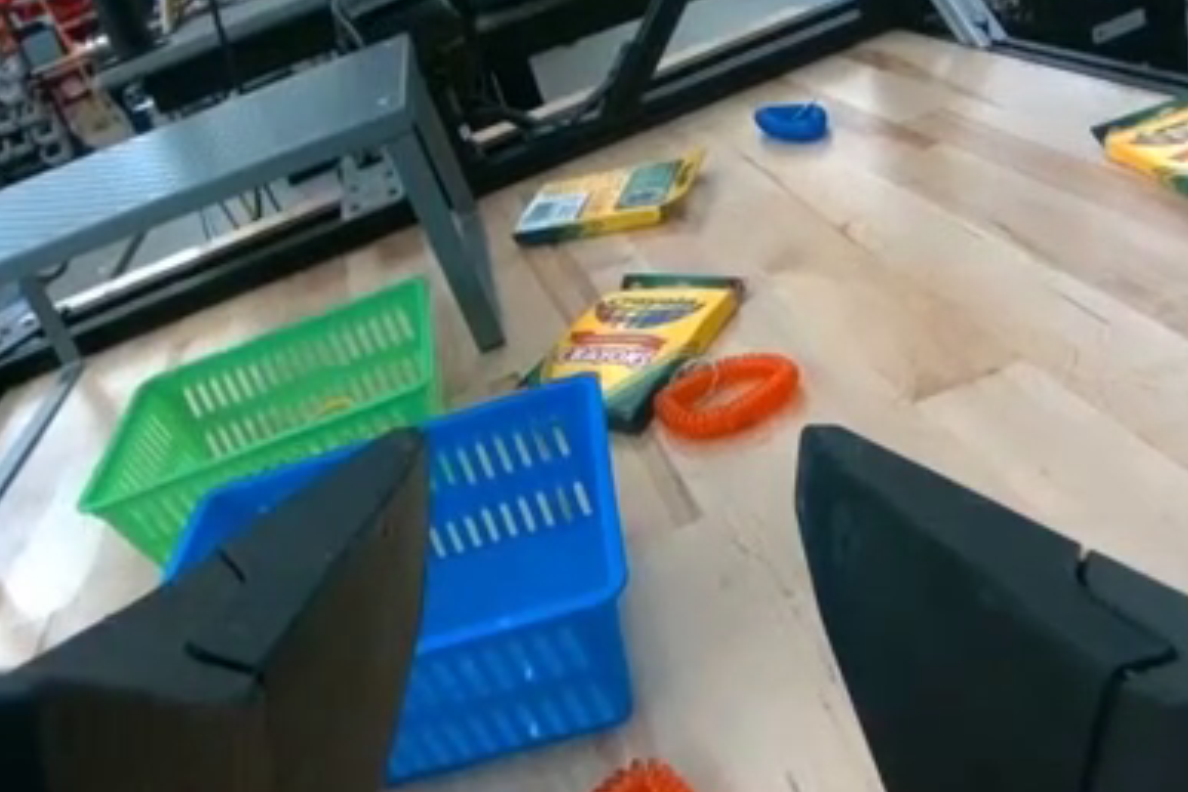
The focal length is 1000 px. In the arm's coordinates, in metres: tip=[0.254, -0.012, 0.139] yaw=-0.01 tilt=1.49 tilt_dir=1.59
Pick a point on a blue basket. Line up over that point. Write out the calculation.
Blue basket: at (517, 683)
Going straight down, the gripper lands: below the image
Gap right in the image ≈ -0.064 m
Gap up in the image ≈ 0.104 m
Image right, in the arm's axes = (cos(yaw), sin(yaw)) = (cos(-0.01), sin(-0.01)) = (1.000, -0.010)
Image up, in the arm's axes = (-sin(yaw), cos(yaw)) = (0.010, 1.000)
Move = gap right × image right + gap up × image up = -0.064 × (1.000, -0.010) + 0.104 × (0.010, 1.000) = (-0.063, 0.105) m
Goal = tip + move = (0.254, -0.012) + (-0.063, 0.105) = (0.191, 0.093) m
Length of the move = √((-0.063)² + 0.105²) = 0.122 m
Already lined up (within 0.02 m)? 0.122 ≥ 0.02, so no
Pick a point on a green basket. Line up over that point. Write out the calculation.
Green basket: at (314, 388)
Going straight down, the gripper lands: below the image
Gap right in the image ≈ -0.176 m
Gap up in the image ≈ 0.329 m
Image right, in the arm's axes = (cos(yaw), sin(yaw)) = (cos(-0.01), sin(-0.01)) = (1.000, -0.010)
Image up, in the arm's axes = (-sin(yaw), cos(yaw)) = (0.010, 1.000)
Move = gap right × image right + gap up × image up = -0.176 × (1.000, -0.010) + 0.329 × (0.010, 1.000) = (-0.173, 0.331) m
Goal = tip + move = (0.254, -0.012) + (-0.173, 0.331) = (0.081, 0.319) m
Length of the move = √((-0.173)² + 0.331²) = 0.373 m
Already lined up (within 0.02 m)? 0.373 ≥ 0.02, so no
